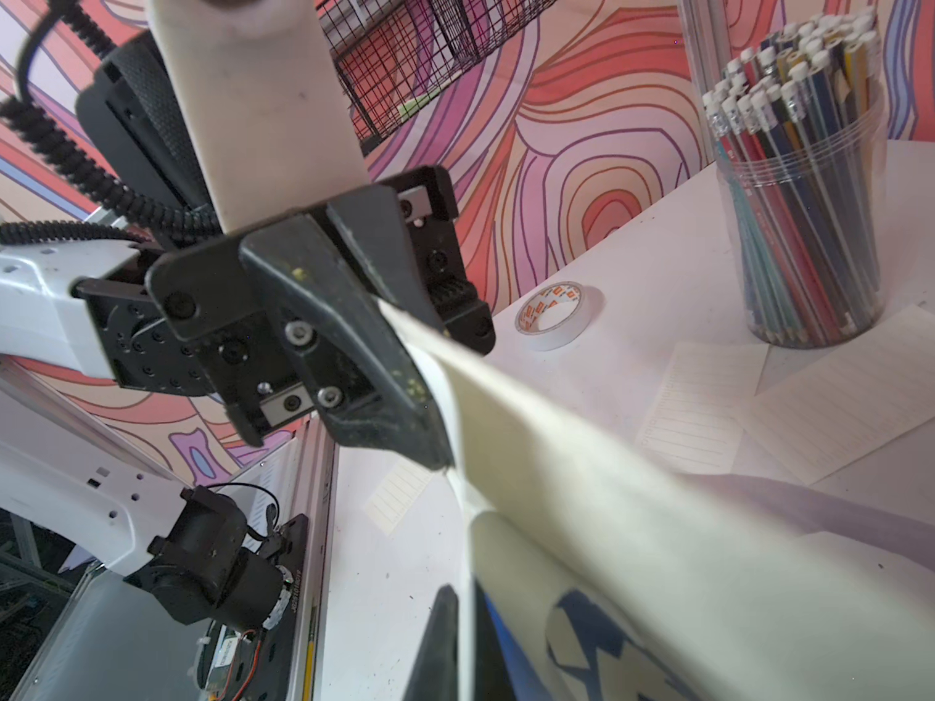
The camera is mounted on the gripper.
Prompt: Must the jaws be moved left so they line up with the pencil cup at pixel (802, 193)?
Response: No.

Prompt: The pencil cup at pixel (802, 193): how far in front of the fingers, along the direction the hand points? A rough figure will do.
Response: Approximately 0.21 m.

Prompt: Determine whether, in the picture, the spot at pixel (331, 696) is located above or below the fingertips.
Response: Below.

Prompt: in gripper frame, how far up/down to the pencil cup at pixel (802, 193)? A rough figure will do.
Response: Up 0.06 m.

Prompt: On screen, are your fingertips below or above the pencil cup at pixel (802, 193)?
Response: Below.

